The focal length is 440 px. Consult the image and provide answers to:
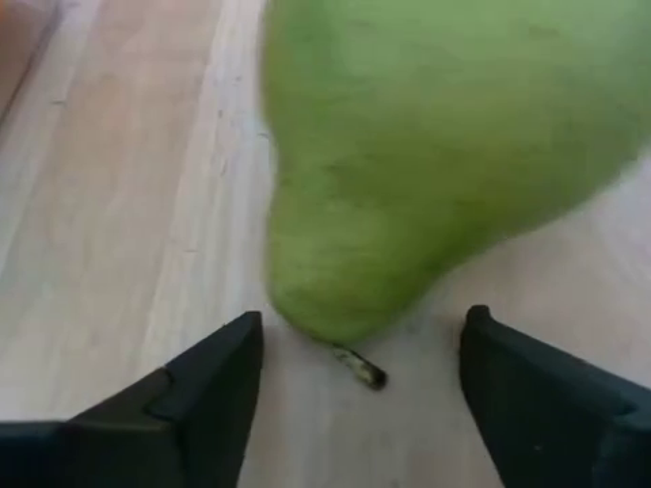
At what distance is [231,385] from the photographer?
0.078 m

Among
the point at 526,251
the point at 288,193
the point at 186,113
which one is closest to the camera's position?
the point at 288,193

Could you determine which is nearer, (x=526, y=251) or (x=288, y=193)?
(x=288, y=193)

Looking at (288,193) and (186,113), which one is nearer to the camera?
(288,193)

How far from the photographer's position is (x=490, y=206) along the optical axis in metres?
0.071

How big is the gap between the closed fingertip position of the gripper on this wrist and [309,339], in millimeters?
12

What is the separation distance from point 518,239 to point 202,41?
0.398 feet

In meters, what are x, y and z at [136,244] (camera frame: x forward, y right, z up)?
(0.123, -0.054, 0.000)

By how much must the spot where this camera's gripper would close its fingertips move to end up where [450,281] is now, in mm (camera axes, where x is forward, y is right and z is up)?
(5, 25, 10)

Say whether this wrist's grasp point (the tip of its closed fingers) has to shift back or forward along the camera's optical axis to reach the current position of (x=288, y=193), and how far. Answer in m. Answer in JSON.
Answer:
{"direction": "back", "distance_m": 0.019}

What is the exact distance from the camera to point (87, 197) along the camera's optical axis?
0.424 ft

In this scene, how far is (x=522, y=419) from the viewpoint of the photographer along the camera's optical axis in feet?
0.253

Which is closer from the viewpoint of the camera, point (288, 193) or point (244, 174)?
point (288, 193)

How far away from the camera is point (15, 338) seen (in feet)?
0.374

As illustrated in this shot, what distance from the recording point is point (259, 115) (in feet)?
0.452

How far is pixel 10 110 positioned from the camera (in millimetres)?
144

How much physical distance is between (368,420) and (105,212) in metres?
0.094

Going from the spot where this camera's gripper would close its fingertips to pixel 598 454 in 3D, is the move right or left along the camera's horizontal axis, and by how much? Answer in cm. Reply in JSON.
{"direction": "right", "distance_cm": 3.0}

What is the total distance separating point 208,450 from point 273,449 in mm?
37

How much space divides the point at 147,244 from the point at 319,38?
0.260ft

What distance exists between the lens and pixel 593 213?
12.0 cm

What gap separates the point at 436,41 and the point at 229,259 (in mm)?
78

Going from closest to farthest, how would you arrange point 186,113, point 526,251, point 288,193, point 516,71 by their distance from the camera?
point 516,71
point 288,193
point 526,251
point 186,113

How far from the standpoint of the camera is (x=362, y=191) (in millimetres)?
77

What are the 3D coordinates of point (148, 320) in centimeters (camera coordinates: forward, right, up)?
(11.4, -4.7, -2.0)

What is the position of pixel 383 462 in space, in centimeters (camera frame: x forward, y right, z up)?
(9.9, 1.3, -5.0)

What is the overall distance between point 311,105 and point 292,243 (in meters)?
0.029
